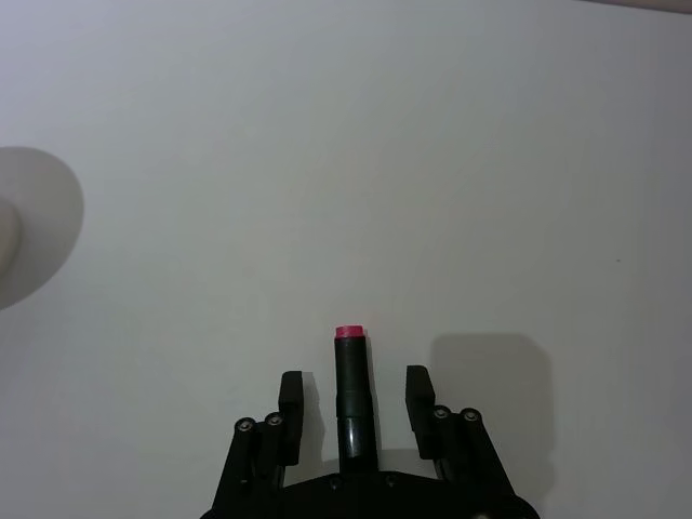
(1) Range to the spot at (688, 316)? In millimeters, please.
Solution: 200
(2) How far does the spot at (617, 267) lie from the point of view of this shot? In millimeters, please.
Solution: 208
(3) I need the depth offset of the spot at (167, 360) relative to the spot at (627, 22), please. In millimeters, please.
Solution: -55
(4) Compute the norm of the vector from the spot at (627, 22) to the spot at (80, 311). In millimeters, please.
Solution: 344
